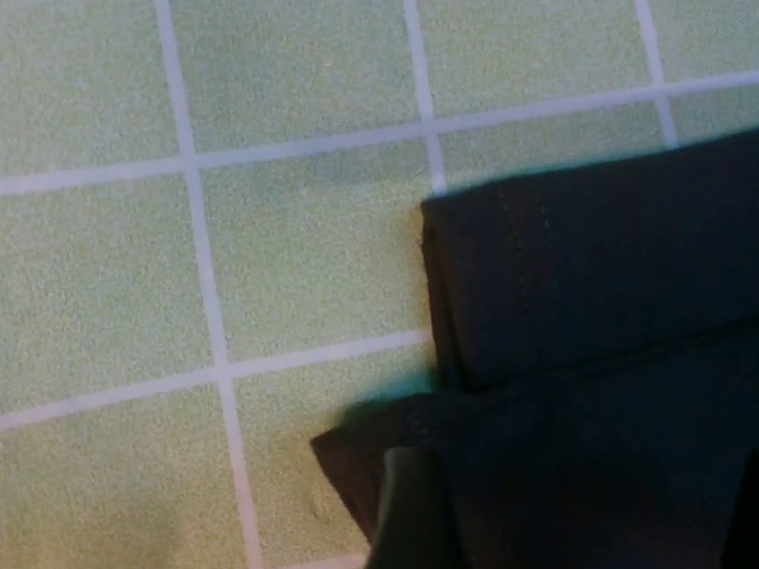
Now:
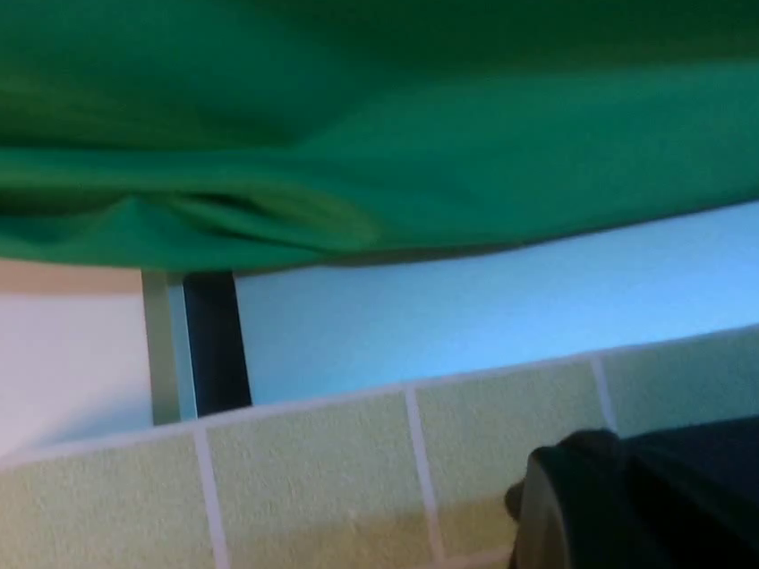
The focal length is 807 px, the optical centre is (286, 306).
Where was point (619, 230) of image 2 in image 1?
out of view
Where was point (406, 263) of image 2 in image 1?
out of view
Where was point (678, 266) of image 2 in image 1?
out of view
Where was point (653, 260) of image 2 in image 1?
out of view
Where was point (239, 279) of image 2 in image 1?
out of view
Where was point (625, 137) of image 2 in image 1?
out of view
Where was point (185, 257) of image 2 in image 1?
out of view
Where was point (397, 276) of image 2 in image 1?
out of view
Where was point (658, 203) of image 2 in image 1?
out of view
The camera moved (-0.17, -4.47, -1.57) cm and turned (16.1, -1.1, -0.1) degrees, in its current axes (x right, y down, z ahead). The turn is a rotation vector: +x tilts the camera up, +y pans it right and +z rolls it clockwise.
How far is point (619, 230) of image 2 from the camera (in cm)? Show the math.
In image 1: out of view, so can't triangulate
Depth ≈ 19.2 cm
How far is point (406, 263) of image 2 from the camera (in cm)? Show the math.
In image 1: out of view, so can't triangulate
Depth ≈ 18.5 cm
